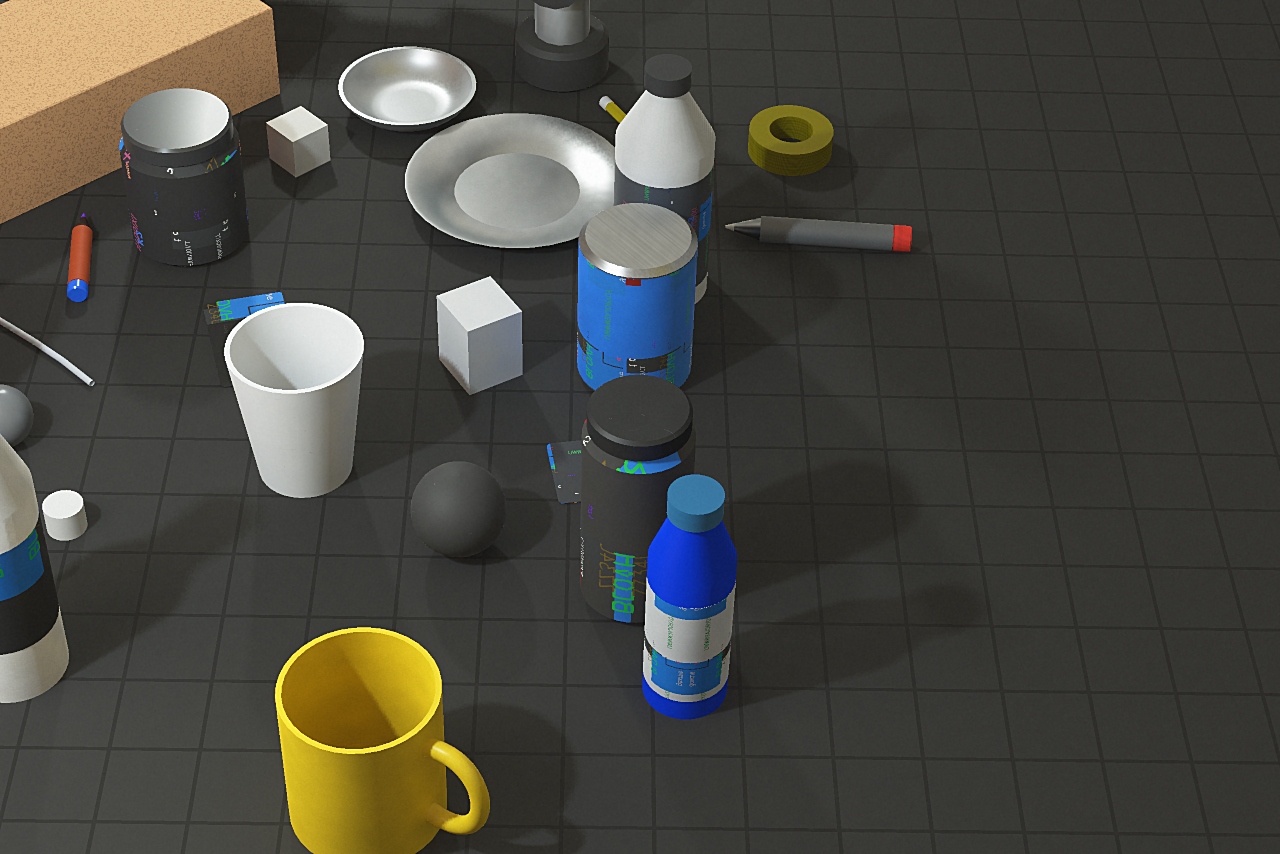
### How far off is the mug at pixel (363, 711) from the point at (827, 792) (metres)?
0.26

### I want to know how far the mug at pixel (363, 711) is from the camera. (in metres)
1.25

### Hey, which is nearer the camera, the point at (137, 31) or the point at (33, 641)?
point at (33, 641)

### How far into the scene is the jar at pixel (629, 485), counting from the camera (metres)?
1.27

